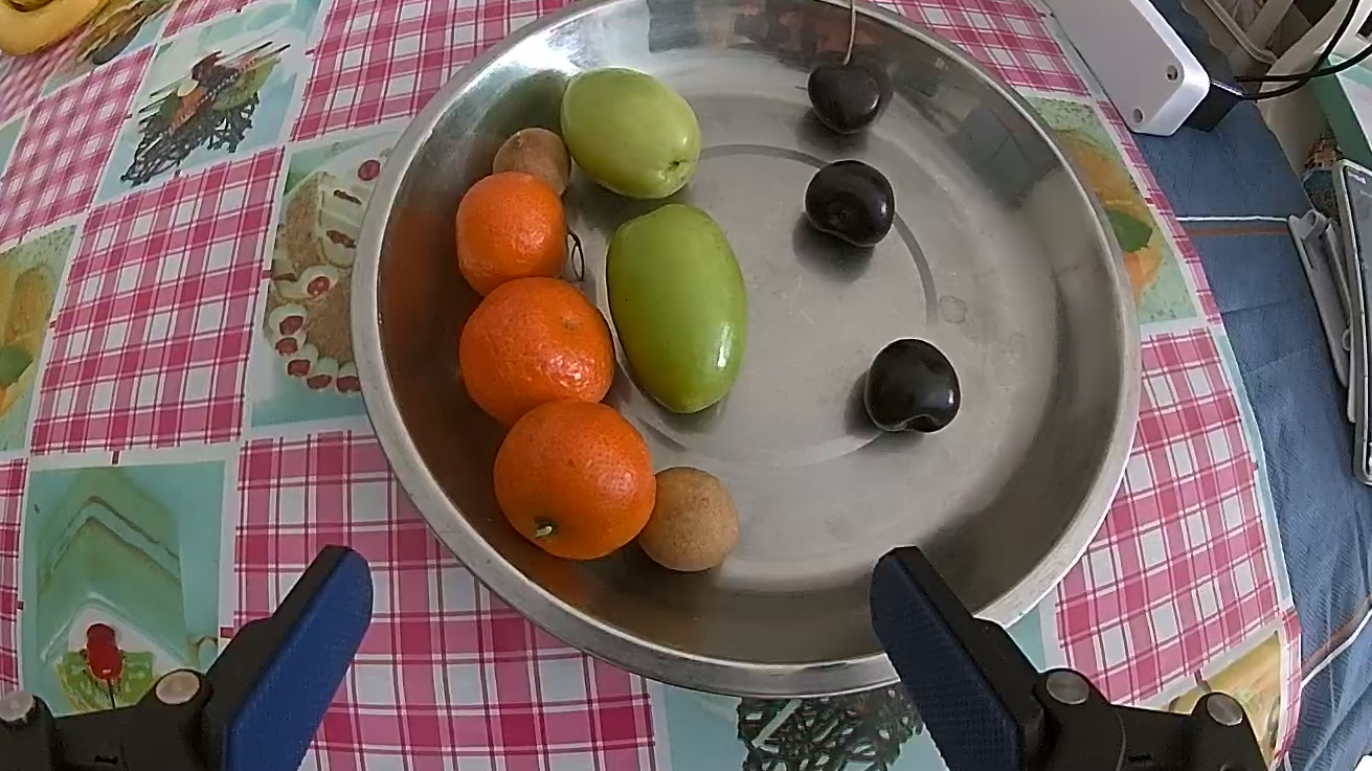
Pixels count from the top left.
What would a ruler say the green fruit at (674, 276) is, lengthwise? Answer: I'd say 5.1 cm.
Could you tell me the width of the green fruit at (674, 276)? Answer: 3.4 cm
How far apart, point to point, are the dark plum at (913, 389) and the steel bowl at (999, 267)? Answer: I'd say 7.1 cm.
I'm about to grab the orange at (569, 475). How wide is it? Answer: It's about 3.5 cm across.
